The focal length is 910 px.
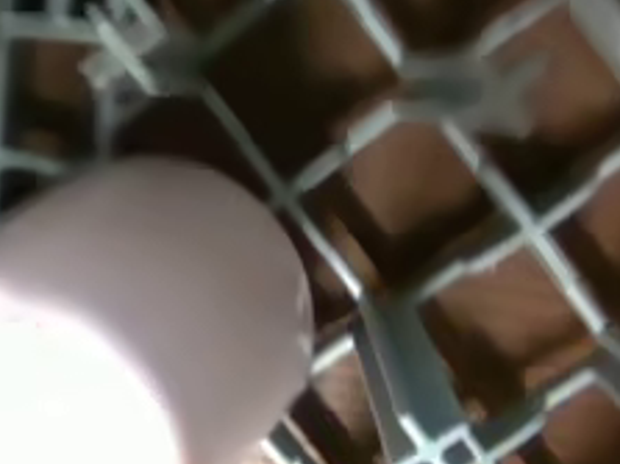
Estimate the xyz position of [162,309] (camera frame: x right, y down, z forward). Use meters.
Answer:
(-0.023, 0.012, 0.138)

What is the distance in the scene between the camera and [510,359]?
233mm

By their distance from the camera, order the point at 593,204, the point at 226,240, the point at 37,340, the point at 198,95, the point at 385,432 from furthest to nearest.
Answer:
the point at 593,204
the point at 198,95
the point at 226,240
the point at 385,432
the point at 37,340

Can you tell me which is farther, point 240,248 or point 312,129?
point 312,129

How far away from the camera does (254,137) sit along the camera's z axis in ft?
0.722

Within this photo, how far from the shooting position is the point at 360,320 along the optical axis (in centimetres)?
20.7

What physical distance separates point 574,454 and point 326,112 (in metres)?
0.104

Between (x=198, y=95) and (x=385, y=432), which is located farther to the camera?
(x=198, y=95)

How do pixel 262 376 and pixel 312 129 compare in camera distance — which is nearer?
pixel 262 376

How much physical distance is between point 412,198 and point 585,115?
0.135ft

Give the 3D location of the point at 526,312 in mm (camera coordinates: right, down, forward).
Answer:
(50, 20, 230)

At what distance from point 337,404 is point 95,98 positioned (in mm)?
97

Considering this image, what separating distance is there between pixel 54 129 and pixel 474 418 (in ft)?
0.414

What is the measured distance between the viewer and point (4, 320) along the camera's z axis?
0.122m

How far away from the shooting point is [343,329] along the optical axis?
21.9cm

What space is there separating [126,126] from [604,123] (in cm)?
10.8

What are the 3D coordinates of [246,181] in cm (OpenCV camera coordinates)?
(-1.6, -1.2, 21.5)

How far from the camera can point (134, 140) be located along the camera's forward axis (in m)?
0.211

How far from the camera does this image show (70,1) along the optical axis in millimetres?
204

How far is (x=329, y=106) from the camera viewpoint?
0.722 ft

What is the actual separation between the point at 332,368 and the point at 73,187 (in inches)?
3.37

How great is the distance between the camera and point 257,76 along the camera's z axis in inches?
8.57

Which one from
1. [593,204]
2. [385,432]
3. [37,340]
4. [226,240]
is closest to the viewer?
[37,340]
